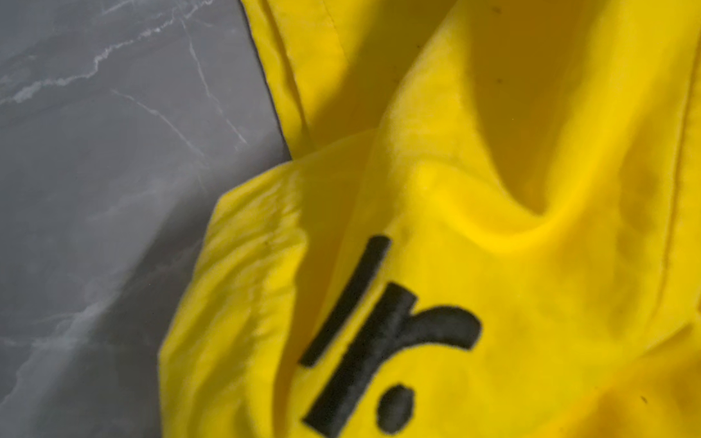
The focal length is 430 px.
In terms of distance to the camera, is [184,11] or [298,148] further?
[184,11]

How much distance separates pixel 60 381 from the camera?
0.447ft

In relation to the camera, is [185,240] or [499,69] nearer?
[499,69]

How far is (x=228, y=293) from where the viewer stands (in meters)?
0.096

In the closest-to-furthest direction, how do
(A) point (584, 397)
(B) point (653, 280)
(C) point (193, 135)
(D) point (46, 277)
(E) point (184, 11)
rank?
1. (B) point (653, 280)
2. (A) point (584, 397)
3. (D) point (46, 277)
4. (C) point (193, 135)
5. (E) point (184, 11)

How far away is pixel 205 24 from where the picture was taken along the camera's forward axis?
0.191 metres

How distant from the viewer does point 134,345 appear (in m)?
0.141

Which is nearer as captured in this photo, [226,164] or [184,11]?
[226,164]

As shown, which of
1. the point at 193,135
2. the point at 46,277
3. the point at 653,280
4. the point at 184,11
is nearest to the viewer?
the point at 653,280

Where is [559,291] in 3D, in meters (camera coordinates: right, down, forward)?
(0.050, 0.016, 0.099)

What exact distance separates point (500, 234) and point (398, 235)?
1.10 inches

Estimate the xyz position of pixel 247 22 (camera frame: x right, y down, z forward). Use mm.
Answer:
(-42, -74, 192)

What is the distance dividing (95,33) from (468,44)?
151 mm

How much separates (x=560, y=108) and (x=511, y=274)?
0.038 meters

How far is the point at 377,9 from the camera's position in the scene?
0.193 metres

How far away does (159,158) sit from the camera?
16.7 cm

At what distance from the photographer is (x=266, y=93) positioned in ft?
0.590

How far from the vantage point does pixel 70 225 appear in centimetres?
15.6

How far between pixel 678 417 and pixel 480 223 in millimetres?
81

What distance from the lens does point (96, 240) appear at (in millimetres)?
155

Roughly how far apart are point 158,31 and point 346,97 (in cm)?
8.2

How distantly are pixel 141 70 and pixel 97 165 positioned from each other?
0.134 ft

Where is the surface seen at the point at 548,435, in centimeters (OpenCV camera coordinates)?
(5.8, 5.9, 11.7)
